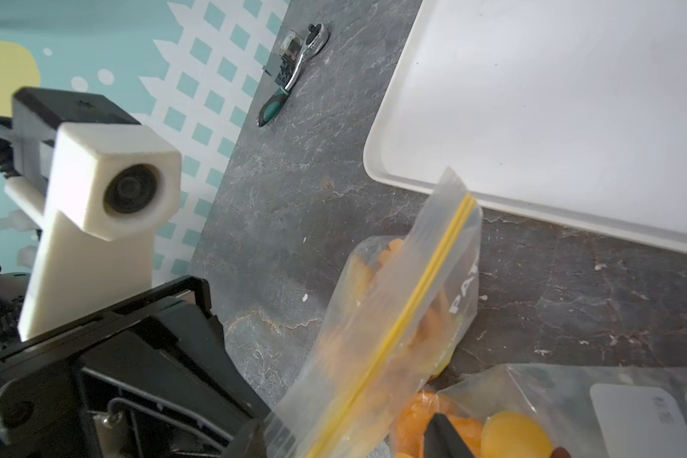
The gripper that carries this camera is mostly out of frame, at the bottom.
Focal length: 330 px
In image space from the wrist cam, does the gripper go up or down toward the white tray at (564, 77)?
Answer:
up
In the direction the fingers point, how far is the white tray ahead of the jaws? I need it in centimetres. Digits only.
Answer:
15.9
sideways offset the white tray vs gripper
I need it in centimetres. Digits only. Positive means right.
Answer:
+13.1
